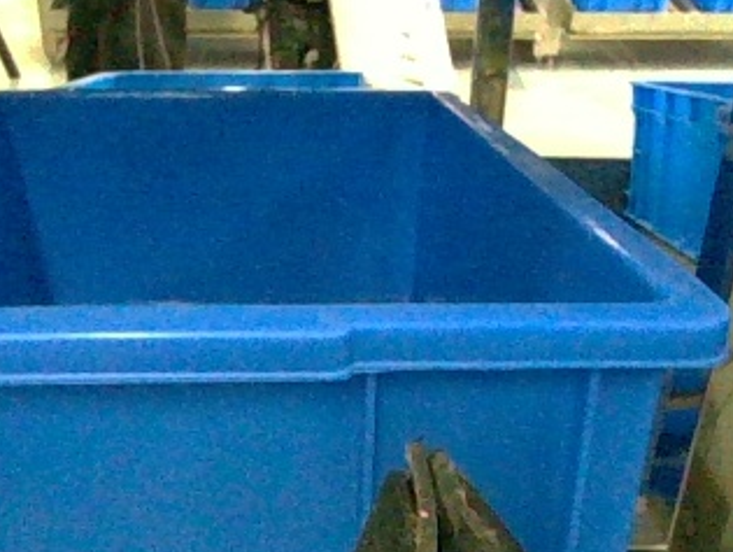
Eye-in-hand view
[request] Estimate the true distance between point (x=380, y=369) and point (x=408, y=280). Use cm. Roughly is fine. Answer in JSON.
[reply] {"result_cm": 47}
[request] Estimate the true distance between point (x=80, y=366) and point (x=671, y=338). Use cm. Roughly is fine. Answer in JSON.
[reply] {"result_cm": 16}
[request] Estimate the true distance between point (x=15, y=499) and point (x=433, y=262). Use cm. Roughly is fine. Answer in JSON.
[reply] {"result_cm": 42}
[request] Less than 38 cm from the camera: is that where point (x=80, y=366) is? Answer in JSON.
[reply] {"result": true}
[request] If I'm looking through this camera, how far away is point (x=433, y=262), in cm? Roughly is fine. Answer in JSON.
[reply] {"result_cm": 65}
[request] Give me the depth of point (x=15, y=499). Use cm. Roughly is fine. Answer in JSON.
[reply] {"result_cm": 27}
